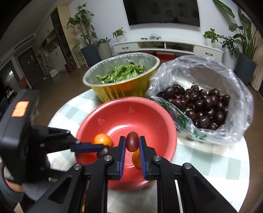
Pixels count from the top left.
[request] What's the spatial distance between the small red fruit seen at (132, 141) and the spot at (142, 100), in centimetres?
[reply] Just about 12.2 centimetres.
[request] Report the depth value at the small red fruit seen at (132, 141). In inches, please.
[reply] 4.6 inches or so.
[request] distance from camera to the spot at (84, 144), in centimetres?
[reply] Around 14.9 centimetres.
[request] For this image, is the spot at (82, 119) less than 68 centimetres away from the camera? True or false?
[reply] True.
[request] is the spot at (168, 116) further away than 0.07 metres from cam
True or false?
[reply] True.
